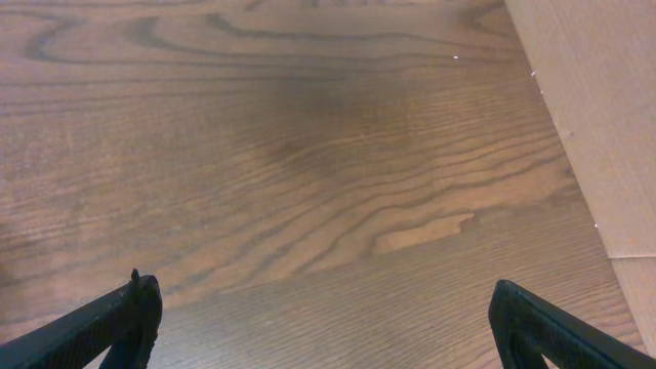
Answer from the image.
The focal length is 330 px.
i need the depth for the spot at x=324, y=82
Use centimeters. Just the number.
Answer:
36.2
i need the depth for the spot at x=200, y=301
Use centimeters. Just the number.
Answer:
28.5
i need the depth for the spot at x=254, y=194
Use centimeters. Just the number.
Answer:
31.7
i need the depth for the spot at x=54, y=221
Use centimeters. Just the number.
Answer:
27.8
